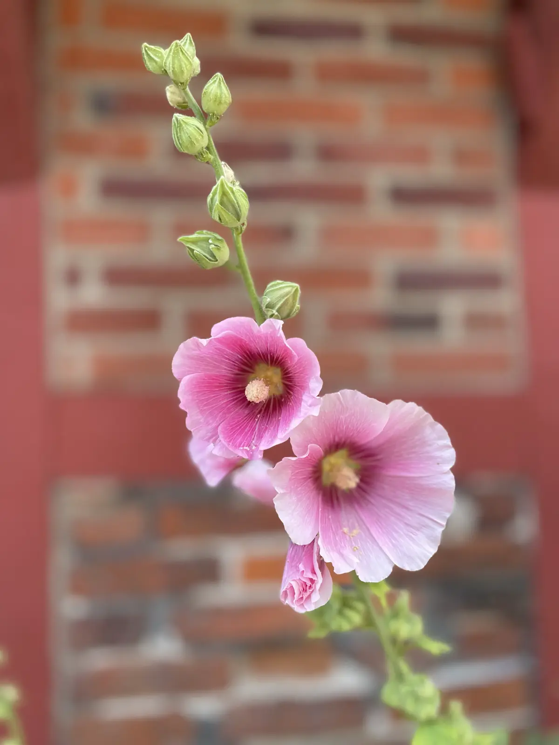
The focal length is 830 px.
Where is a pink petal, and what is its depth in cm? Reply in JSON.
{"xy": [298, 495], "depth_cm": 43.5}
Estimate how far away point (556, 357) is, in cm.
108.8
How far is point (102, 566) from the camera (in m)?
0.995
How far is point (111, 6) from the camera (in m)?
1.020
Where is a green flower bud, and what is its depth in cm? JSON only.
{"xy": [207, 249], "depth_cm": 44.6}
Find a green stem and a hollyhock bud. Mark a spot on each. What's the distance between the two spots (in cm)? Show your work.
Green stem: at (234, 231), depth ≈ 43.6 cm
Hollyhock bud: at (305, 579), depth ≈ 41.5 cm
Offset across the image ≈ 18.2 cm
Depth offset = 43.6 − 41.5 = 2.1 cm
Total distance = √(offset across the image² + depth offset²) = √(18.2² + 2.1²) = 18.3 cm
